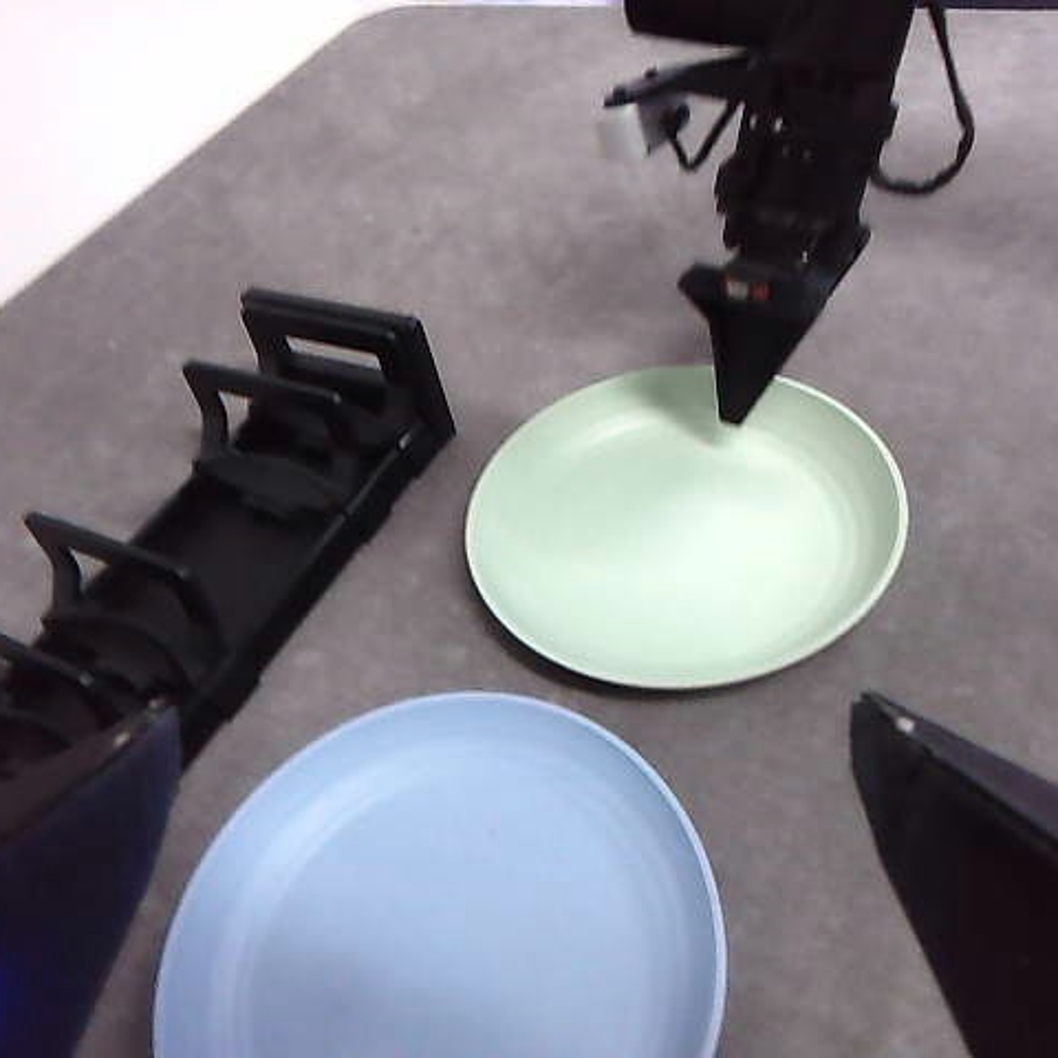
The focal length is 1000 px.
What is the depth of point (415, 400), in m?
0.536
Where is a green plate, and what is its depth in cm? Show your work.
Position in the image: (660, 545)
Endpoints: (465, 539), (905, 516)
Apparent span = sqrt((905 - 465)^2 + (539 - 516)^2) = 441 px
Physical span: about 20.0 cm
Distance = focal length * physical span / apparent span = 1000 * 20.0 / 441 = 45.4 cm
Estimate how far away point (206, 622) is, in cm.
44.7
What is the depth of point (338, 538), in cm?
50.5
